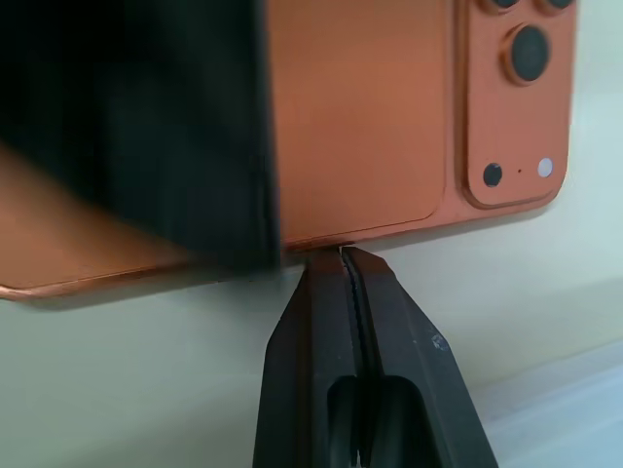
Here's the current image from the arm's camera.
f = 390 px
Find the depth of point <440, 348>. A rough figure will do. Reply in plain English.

I'd say 62 millimetres.

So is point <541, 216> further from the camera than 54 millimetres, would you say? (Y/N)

Y

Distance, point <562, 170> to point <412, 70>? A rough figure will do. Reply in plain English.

Roughly 63 millimetres in a straight line.

